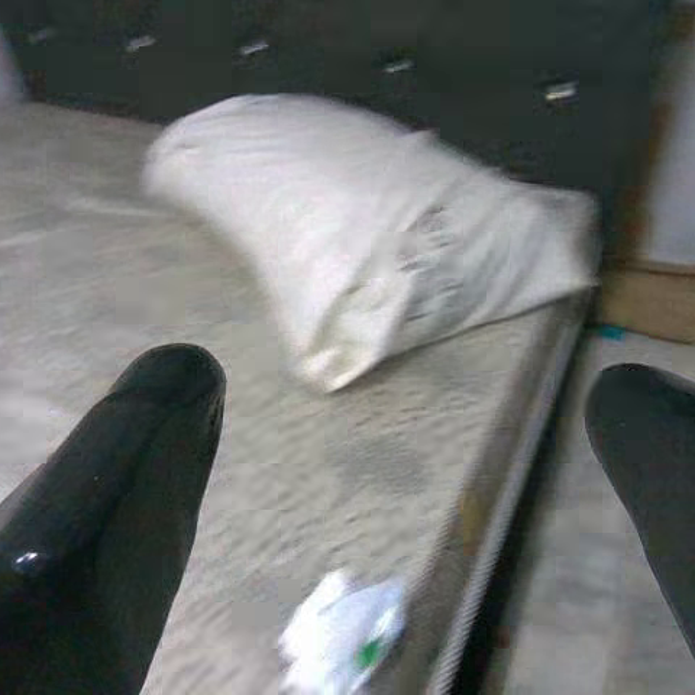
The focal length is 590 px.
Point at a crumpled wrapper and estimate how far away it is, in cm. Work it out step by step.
Position in the image: (338, 649)
Edges: (283, 632), (401, 632)
Span in the image = 401 - 283 = 118 px
Physical span ≈ 8.6 cm
Distance = focal length * physical span / span in the image = 590 * 8.6 / 118 = 43.0 cm
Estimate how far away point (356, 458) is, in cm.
56.2
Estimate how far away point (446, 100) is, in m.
1.034
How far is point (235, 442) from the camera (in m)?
0.581
